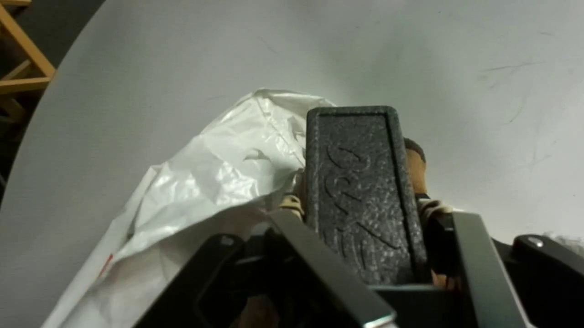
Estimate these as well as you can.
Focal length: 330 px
depth from camera for pixel (532, 213)
A: 109 millimeters
B: 237 millimeters
C: 50 millimeters
-> B
depth from camera for pixel (86, 71)
A: 179 millimeters
B: 353 millimeters
-> B
depth from camera for pixel (357, 71)
A: 147 millimeters
B: 278 millimeters
-> B
depth from camera for pixel (416, 256)
A: 219 millimeters
B: 126 millimeters
-> B
depth from camera for pixel (459, 30)
A: 135 millimeters
B: 496 millimeters
C: 259 millimeters
D: 71 millimeters
-> C
depth from camera for pixel (13, 49)
A: 1486 millimeters
B: 2724 millimeters
-> A
What's the z-distance of pixel (5, 85) from the camera?
A: 2370 millimeters
B: 1266 millimeters
-> B
How much is the distance from pixel (5, 85) to pixel (532, 213)?
A: 1659 millimeters
B: 793 millimeters
C: 379 millimeters
-> A
